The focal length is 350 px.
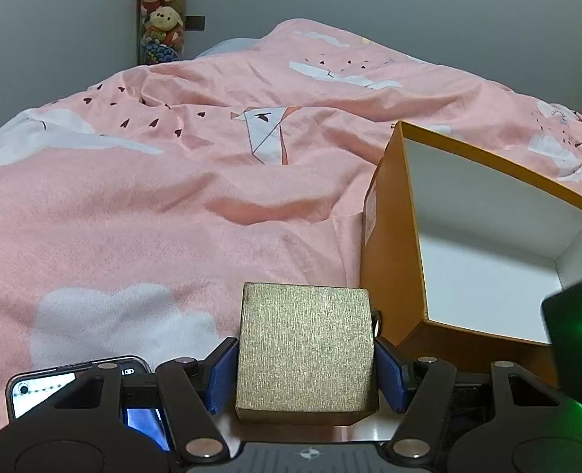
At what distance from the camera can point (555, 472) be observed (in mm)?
38

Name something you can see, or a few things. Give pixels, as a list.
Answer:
- open orange box [402, 248]
- lit screen [48, 385]
- small gold box [305, 352]
- pink bedspread [142, 210]

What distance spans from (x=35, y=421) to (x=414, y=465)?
8.0 centimetres

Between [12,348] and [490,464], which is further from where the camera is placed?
[12,348]

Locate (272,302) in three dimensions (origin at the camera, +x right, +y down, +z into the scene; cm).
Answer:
(-0.8, 2.7, 14.2)

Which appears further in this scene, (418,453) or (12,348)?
(12,348)

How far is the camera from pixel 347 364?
12.7cm

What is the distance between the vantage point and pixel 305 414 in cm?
11.8

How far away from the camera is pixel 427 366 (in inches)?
3.68

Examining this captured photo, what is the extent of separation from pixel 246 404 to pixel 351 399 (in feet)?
0.128

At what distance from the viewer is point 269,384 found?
0.122 m

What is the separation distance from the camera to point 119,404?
7.0 centimetres

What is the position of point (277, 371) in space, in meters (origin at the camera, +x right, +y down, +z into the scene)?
(-0.005, 0.050, 0.125)

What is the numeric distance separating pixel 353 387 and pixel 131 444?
8.9cm

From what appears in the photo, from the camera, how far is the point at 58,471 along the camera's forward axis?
0.138 feet

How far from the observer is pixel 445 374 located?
0.087 meters
